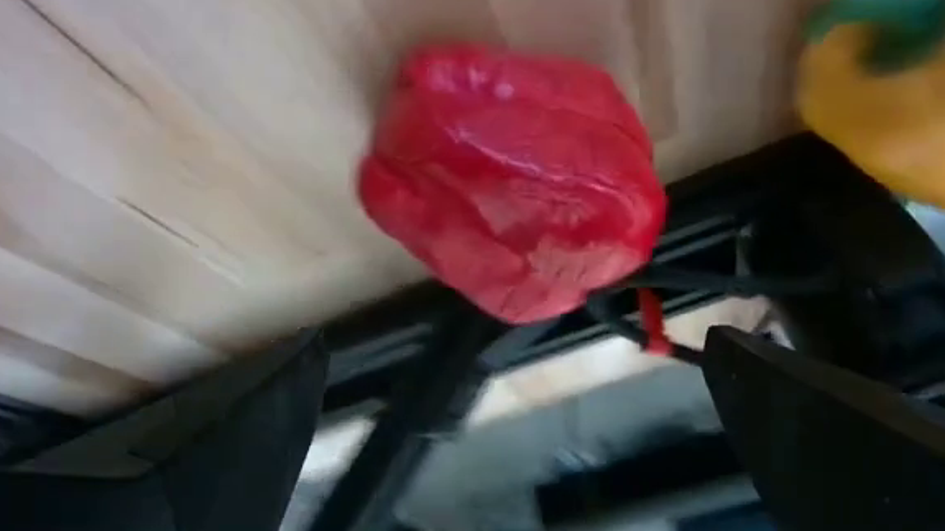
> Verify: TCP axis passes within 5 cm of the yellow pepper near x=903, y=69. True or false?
false
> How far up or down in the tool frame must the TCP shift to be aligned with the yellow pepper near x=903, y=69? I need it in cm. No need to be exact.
Move 6 cm up.
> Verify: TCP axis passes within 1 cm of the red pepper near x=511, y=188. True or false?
false
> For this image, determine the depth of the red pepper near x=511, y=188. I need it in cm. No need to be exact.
Approximately 14 cm.
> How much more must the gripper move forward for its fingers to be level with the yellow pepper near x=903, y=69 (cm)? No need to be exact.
Looks like 6 cm.
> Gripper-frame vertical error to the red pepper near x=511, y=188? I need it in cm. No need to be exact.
Shift 3 cm up.
